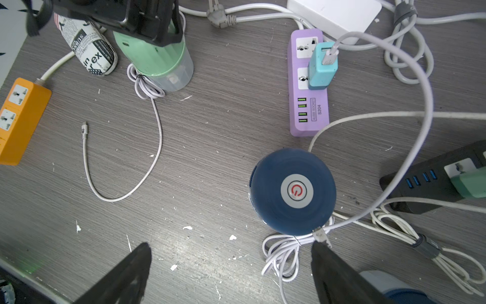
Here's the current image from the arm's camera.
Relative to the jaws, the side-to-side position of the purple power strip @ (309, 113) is 4.3 inches right.
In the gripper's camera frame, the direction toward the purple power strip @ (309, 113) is up.
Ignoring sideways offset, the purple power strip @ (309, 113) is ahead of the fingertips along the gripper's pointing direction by 7.4 inches.
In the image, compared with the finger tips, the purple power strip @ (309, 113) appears higher.
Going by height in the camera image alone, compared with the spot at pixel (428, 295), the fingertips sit higher.
